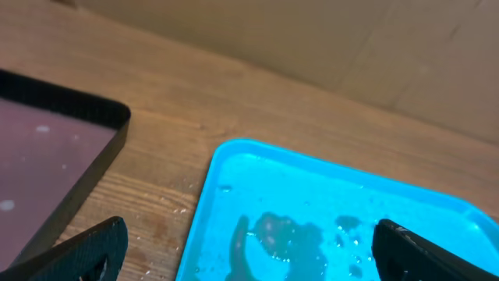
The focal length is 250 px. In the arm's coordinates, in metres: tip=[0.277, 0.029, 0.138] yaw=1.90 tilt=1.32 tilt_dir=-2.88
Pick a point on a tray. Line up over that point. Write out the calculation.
Tray: pixel (310, 204)
Going straight down, the gripper lands: below the picture
Error right in the picture ~ 0.117 m
Error up in the picture ~ 0.132 m
Picture right, in the arm's axes = (cos(yaw), sin(yaw)) = (cos(1.90), sin(1.90)) = (-0.323, 0.946)
Picture up, in the arm's axes = (-sin(yaw), cos(yaw)) = (-0.946, -0.323)
Move = error right * picture right + error up * picture up = 0.117 * (-0.323, 0.946) + 0.132 * (-0.946, -0.323) = (-0.163, 0.068) m
New position = tip + move = (0.277, 0.029) + (-0.163, 0.068) = (0.114, 0.097) m
Length of the move = sqrt((-0.163)**2 + 0.068**2) = 0.177 m
Lined up to begin with (within 0.02 m)? 0.177 >= 0.02, so no
